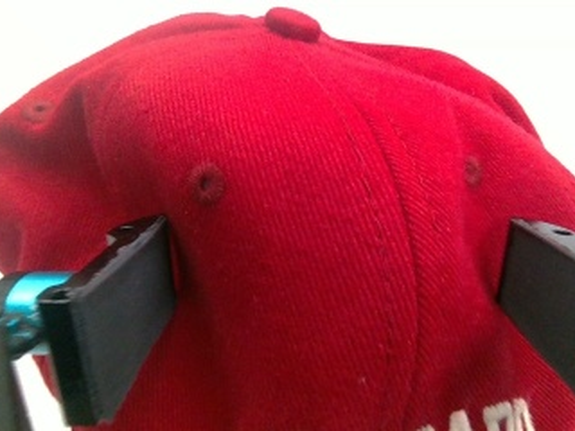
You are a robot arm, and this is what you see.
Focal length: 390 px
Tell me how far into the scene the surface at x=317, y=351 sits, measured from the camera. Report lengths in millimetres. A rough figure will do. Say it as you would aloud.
eighty-nine millimetres
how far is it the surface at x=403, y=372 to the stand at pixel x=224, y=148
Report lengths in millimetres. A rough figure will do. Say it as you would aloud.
stand not found
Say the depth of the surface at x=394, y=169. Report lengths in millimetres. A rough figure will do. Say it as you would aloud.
ninety-one millimetres
